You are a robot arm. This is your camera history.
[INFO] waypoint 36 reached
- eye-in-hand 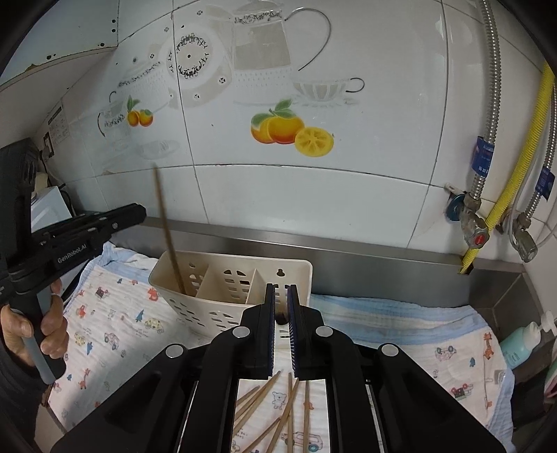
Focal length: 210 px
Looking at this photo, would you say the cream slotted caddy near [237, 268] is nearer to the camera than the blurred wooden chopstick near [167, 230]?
yes
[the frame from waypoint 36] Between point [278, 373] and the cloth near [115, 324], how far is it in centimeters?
Roughly 33.8 cm in a straight line.
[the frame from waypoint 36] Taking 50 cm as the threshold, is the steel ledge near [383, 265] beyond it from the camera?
no
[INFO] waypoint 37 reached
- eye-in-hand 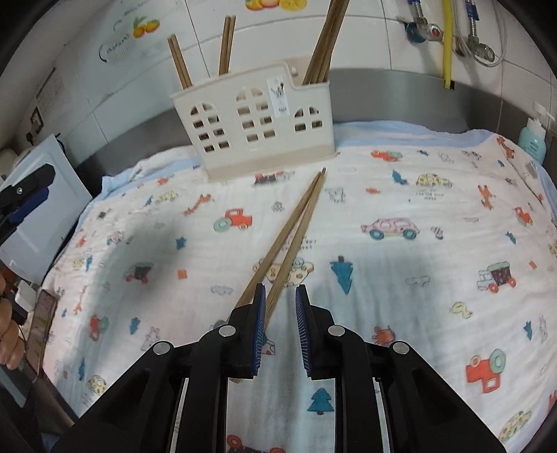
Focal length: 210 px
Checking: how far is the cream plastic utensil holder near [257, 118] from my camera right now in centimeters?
22.9 cm from the camera.
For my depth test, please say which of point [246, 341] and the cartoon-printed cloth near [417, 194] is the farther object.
The farther one is the cartoon-printed cloth near [417, 194].
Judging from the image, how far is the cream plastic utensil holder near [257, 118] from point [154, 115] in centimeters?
29.4 cm
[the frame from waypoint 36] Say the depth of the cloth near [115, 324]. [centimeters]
About 31.8 cm from the camera.
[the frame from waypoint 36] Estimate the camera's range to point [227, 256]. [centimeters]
It's about 25.7 cm away.
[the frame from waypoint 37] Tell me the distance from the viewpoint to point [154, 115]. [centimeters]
35.0 cm, roughly.
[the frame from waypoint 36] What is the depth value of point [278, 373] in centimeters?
About 26.2 cm from the camera.
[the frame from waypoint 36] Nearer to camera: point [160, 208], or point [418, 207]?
Point [418, 207] is nearer the lens.
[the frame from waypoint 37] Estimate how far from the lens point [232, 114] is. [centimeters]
Around 22.3 cm.
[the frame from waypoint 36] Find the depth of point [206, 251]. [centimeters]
The camera is 36.9 cm from point [206, 251].
